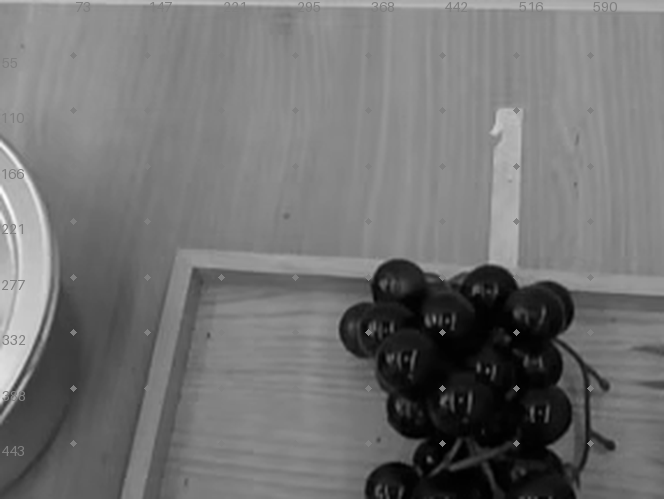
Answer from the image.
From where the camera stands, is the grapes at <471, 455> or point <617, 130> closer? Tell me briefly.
The grapes at <471, 455> is closer.
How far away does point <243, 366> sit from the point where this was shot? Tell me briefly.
Around 35.4 cm.
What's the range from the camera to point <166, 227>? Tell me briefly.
It's about 40.0 cm away.
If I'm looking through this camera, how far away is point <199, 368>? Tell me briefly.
35.6 cm from the camera.
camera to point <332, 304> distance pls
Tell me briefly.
It's roughly 36.0 cm from the lens.
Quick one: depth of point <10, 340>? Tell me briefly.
Point <10, 340> sits about 30.0 cm away.
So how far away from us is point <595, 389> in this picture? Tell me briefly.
32.7 cm.
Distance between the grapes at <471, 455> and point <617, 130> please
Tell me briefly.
Just about 18.1 cm.
